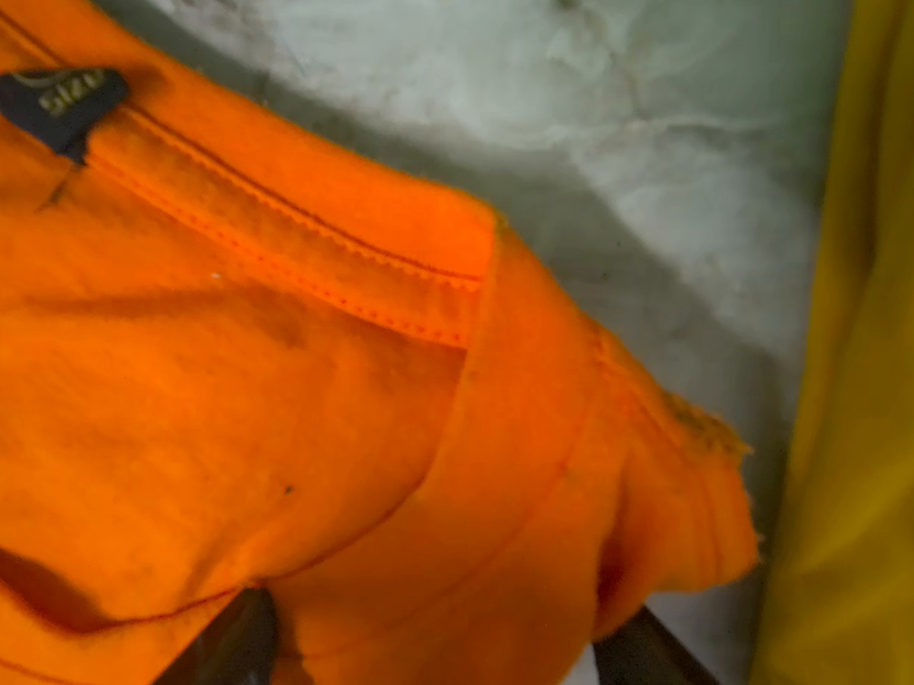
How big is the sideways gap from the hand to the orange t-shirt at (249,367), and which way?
3.6cm to the left to line up with the orange t-shirt at (249,367).

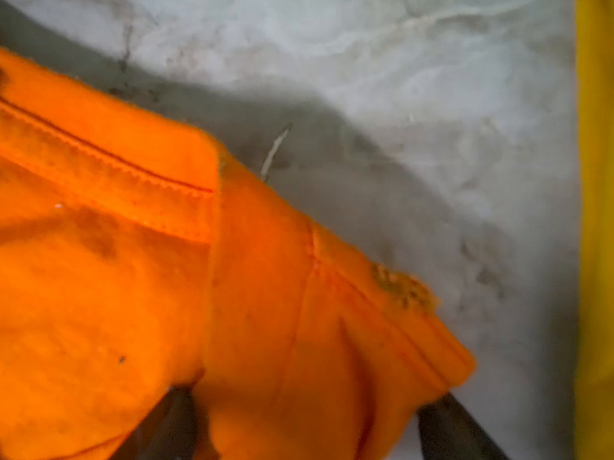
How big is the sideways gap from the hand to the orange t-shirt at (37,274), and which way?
6.5cm to the left to line up with the orange t-shirt at (37,274).

